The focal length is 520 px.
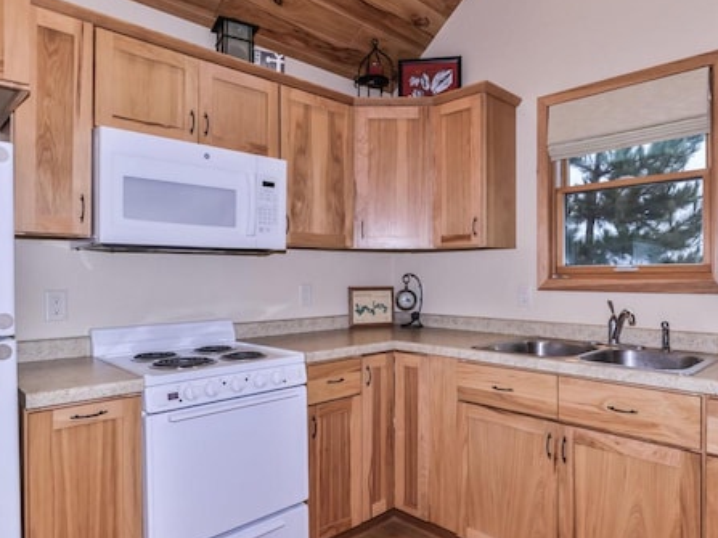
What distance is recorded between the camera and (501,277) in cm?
284

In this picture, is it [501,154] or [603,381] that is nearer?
[603,381]

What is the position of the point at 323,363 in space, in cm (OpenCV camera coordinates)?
(-15, 41, 229)

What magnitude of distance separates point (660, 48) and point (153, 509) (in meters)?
2.71

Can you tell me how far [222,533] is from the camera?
1897 millimetres

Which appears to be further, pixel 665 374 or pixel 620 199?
pixel 620 199

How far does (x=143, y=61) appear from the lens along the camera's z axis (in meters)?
2.09

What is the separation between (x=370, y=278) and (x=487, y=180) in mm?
1046

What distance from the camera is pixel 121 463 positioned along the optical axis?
5.66 feet

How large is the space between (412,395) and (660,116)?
1.67 metres

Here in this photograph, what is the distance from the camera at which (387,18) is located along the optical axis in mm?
2964

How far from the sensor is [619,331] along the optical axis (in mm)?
2245

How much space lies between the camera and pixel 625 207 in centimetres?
244

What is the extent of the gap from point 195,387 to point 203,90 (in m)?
1.24

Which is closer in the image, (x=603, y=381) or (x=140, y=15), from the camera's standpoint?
(x=603, y=381)

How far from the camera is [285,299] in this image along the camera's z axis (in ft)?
9.51

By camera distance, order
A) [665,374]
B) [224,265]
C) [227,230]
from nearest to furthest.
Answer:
[665,374]
[227,230]
[224,265]

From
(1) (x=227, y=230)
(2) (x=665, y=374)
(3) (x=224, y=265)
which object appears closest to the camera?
(2) (x=665, y=374)

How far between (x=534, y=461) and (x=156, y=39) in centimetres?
224

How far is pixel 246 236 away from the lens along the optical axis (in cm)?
229

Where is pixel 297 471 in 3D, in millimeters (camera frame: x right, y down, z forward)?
(-242, 815, 2115)

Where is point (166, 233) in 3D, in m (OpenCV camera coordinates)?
(-0.74, -0.14, 2.06)

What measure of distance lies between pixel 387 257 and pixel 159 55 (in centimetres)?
180
